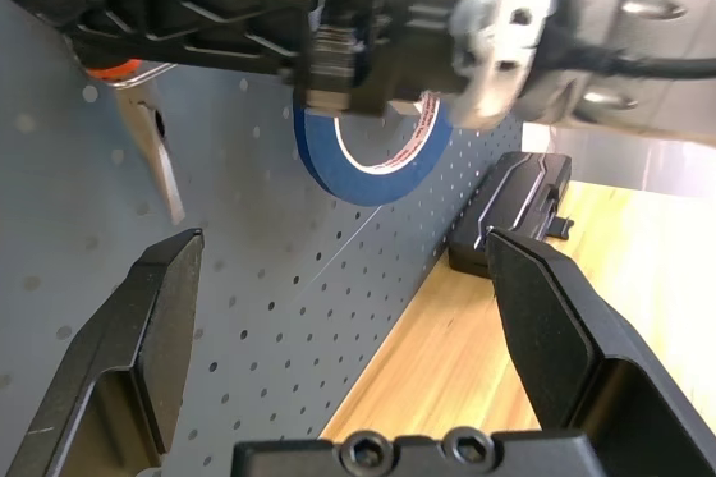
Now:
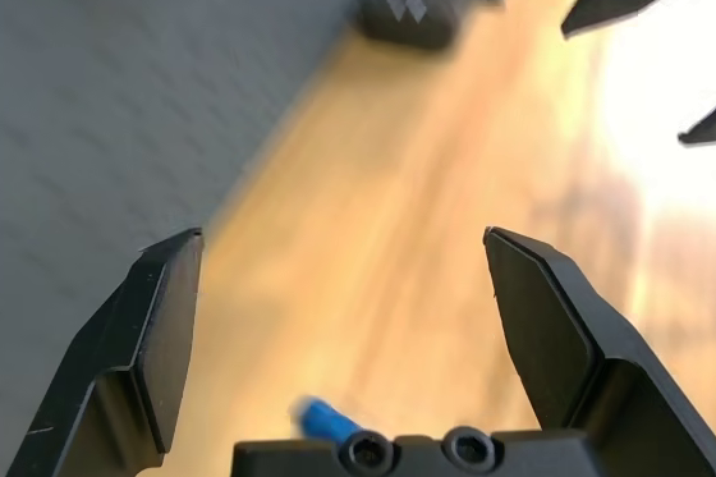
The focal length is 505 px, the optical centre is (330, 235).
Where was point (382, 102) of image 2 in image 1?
[467, 327]
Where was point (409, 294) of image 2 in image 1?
out of view
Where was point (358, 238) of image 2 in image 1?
hidden
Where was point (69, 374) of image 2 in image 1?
on the gripper
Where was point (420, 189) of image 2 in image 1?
[501, 411]
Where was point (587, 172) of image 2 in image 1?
hidden
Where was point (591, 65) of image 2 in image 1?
[654, 305]
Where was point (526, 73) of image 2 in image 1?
hidden
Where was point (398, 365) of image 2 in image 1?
out of view
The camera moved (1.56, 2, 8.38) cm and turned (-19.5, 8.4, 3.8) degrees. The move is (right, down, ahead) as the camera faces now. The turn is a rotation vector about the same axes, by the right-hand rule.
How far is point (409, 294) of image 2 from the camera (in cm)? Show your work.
Same point in image 1: out of view, so can't triangulate
Depth by eye ≈ 28.7 cm
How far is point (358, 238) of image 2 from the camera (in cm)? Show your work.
Same point in image 1: hidden, so can't triangulate
Depth by eye ≈ 31.1 cm
